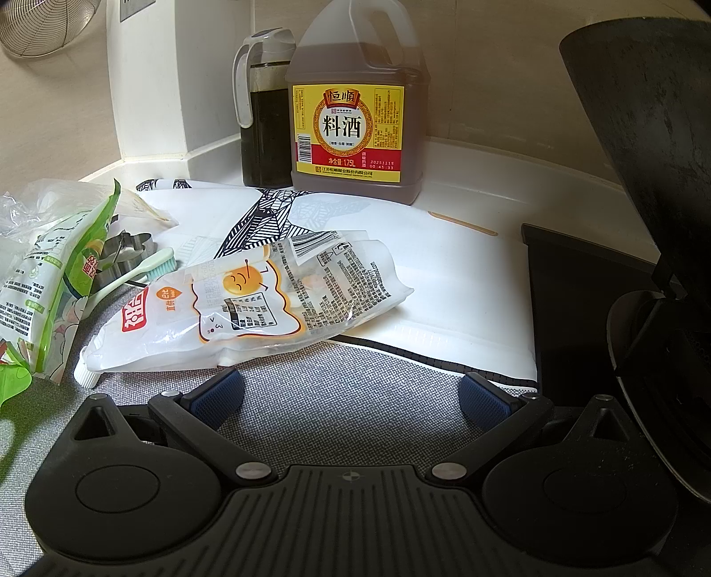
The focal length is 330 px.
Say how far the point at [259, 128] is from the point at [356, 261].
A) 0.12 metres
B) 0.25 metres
B
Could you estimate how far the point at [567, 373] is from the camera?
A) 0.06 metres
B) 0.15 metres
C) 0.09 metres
B
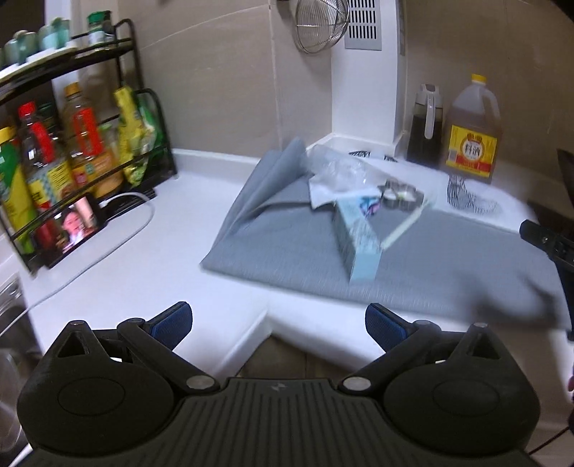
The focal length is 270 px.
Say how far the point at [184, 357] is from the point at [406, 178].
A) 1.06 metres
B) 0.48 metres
B
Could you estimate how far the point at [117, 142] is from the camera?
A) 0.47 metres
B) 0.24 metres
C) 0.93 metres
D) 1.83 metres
A
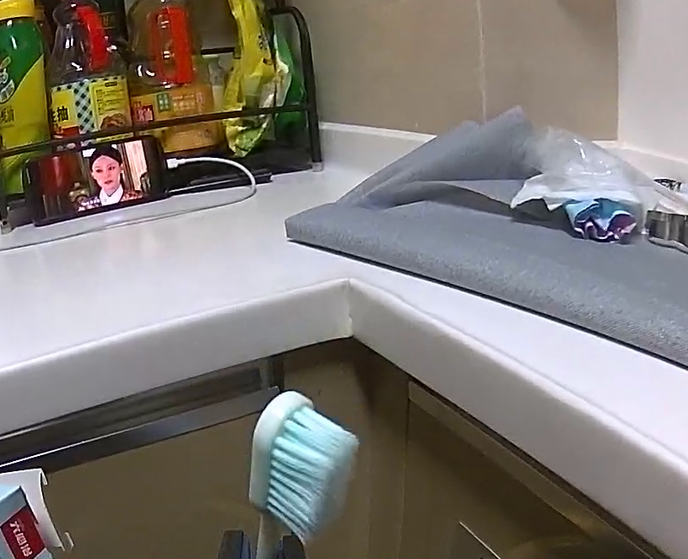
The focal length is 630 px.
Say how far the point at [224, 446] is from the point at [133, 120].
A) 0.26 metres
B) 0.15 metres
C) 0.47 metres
C
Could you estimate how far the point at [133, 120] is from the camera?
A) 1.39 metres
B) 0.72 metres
B
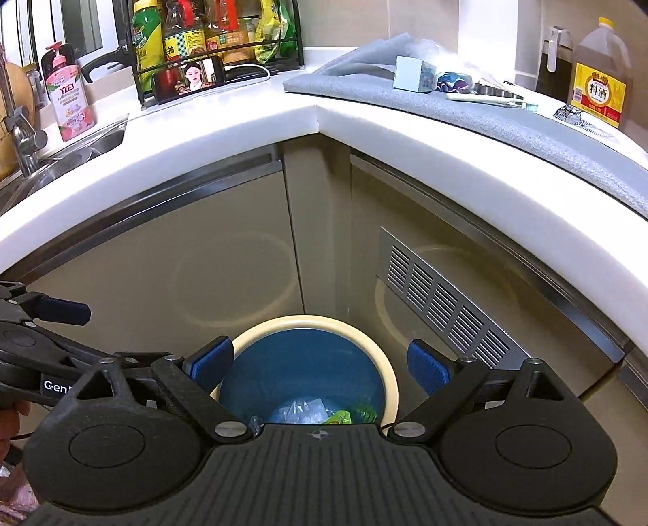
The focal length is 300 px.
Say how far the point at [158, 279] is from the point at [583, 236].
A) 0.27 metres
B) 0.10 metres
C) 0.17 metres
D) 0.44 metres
D
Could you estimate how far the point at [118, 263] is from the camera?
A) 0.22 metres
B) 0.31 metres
B
